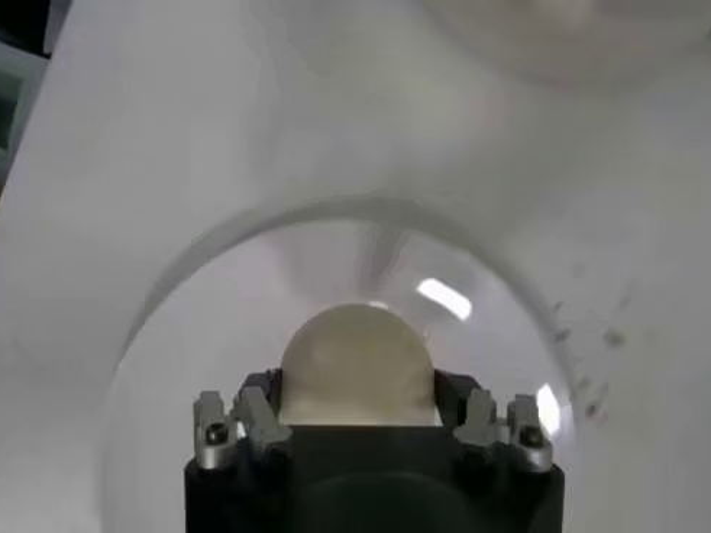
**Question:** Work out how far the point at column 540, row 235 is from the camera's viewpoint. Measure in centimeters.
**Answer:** 36.1cm

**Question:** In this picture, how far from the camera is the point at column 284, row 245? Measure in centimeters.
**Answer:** 31.1cm

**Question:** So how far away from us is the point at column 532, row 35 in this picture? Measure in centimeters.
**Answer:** 36.2cm

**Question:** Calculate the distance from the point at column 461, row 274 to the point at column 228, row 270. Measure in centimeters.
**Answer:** 15.9cm

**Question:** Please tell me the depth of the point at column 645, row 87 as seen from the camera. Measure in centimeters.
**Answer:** 37.6cm

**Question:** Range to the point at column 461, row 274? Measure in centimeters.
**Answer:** 33.4cm

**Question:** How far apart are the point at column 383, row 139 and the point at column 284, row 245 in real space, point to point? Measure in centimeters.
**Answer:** 10.7cm

